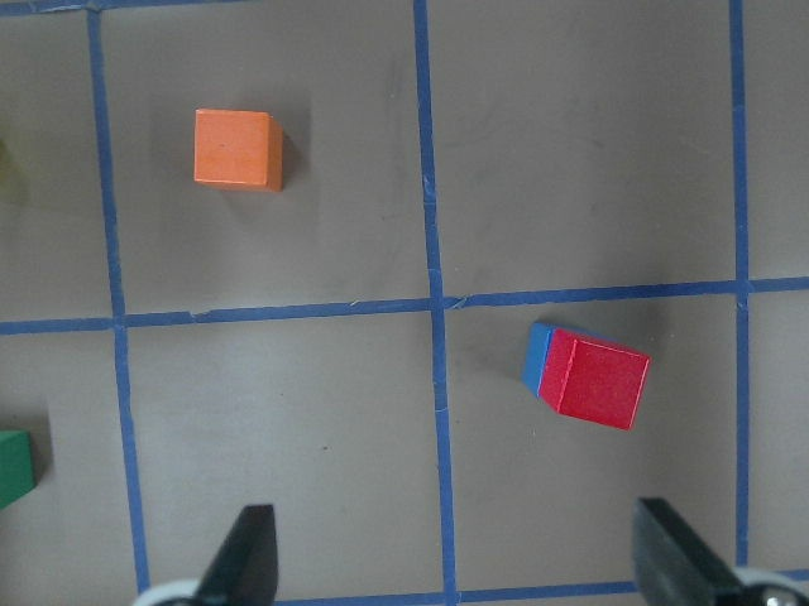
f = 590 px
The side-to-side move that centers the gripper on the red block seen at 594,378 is 10 cm right.
